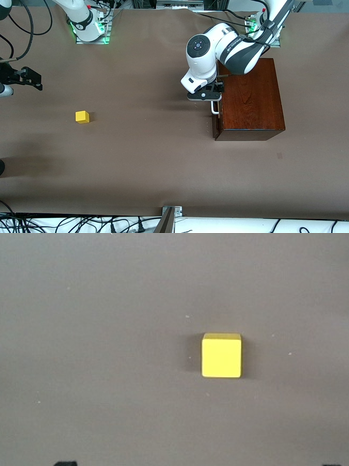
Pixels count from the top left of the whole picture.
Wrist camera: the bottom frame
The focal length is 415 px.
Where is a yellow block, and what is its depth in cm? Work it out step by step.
Pixel: (220, 356)
Endpoints: (222, 333), (222, 378)
Size in the image = 378 − 333 = 45 px
Physical size ≈ 5.6 cm
Depth = focal length × physical size / size in the image = 415 × 5.6 / 45 = 51.6 cm
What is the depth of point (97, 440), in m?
0.599
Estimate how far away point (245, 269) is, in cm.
56.0
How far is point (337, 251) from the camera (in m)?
0.555
